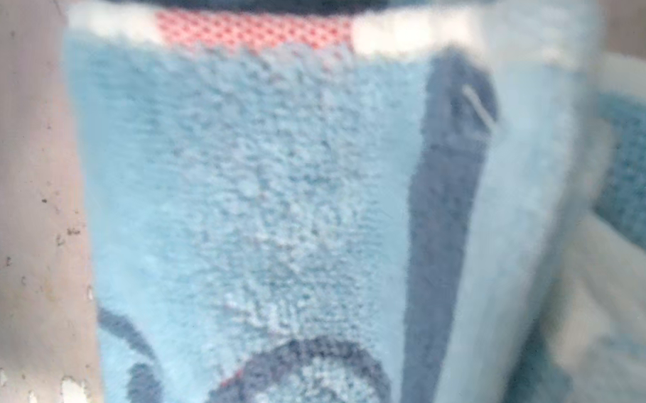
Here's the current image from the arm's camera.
The direct distance between the folded towel at x=262, y=228 and the spot at pixel x=90, y=47 works out to 4.2 centimeters.
distance from the spot at pixel x=231, y=86 to the spot at pixel x=57, y=288 is roughly 14.3 centimeters
The estimated depth of the folded towel at x=262, y=228 from the camera is 9.3 centimeters.
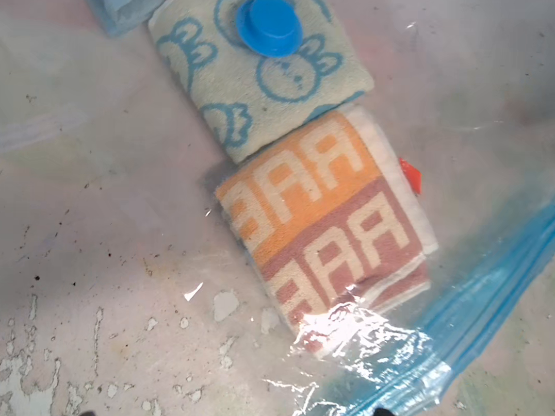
The direct distance between the spot at pixel x=255, y=147 and the vacuum bag at x=344, y=369 works out to 17.0 centimeters.
distance from the round blue valve cap at x=269, y=25 to the blue zip strip at x=500, y=295 is roughly 28.0 centimeters
The estimated depth of the vacuum bag at x=344, y=369 from the camera is 26.7 centimeters.
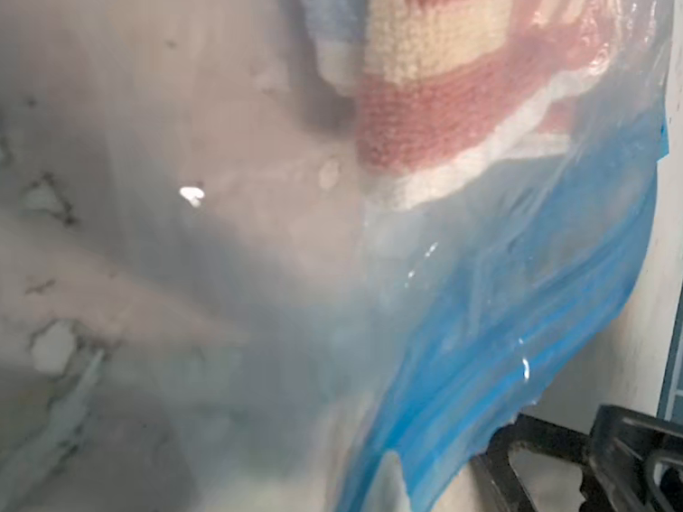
The direct distance between the spot at pixel x=22, y=69 and the spot at pixel x=20, y=10 works out to 0.6 centimeters.
distance from the spot at pixel x=129, y=255 to the spot at pixel x=175, y=469 is roughly 3.4 centimeters
The estimated depth of the spot at pixel x=599, y=442 from the camera is 17.5 centimeters.
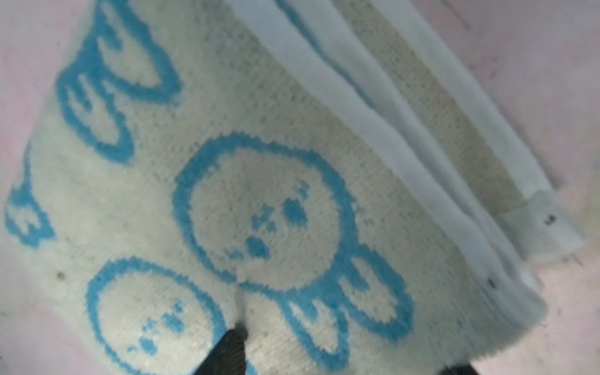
The direct distance between the spot at pixel x=380, y=213 and the spot at pixel x=547, y=332 works out to 6.5 centimeters.
distance from the spot at pixel x=359, y=188 to the spot at pixel x=552, y=334 is roughly 7.5 centimeters
The estimated depth of the spot at pixel x=359, y=188 from the camera is 8.7 centimeters.
